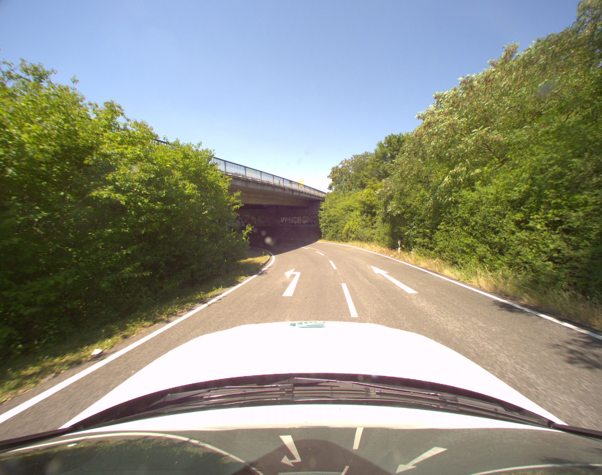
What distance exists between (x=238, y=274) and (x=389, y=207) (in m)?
9.62

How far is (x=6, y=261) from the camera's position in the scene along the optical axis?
3.30 meters

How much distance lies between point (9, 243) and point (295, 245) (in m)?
24.5

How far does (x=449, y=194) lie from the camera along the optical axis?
9372mm

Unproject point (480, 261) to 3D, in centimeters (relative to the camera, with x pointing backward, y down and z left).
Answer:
(-762, 84, -594)

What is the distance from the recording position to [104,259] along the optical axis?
4813mm

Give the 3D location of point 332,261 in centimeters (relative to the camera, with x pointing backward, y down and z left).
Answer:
(-1313, 143, -156)

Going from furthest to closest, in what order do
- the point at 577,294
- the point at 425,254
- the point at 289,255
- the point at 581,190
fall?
the point at 289,255 > the point at 425,254 > the point at 581,190 > the point at 577,294

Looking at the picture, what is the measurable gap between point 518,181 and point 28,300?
435 inches

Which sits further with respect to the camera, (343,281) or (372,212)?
(372,212)

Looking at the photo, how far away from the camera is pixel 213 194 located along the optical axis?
9.01 m

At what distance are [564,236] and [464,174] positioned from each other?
12.8 ft

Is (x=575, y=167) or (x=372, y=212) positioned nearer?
(x=575, y=167)

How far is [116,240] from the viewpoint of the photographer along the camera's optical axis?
4.97m

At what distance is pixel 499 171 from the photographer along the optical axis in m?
8.08

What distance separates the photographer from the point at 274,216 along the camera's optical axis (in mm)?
45724

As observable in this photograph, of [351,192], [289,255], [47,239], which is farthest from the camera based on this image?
[351,192]

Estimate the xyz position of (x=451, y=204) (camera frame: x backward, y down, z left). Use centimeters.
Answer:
(-953, -134, -618)

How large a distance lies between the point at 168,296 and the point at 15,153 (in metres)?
4.59

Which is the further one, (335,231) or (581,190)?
(335,231)

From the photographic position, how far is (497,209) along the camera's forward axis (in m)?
6.82

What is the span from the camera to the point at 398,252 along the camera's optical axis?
13.6m

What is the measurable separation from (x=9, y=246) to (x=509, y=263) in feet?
34.5
